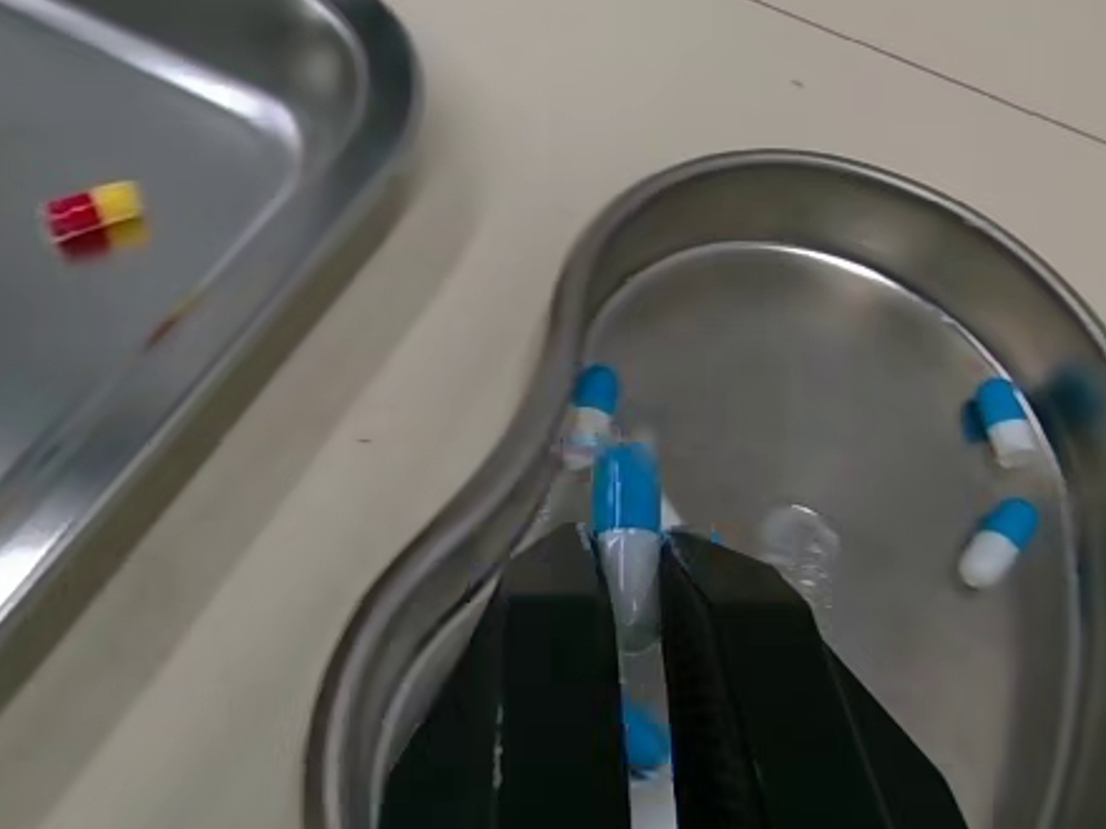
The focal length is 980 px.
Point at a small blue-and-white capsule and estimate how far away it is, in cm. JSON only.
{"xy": [1011, 521], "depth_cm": 17.8}
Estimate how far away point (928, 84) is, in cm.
25.4
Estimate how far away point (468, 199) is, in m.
0.212
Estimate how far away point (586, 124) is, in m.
0.229
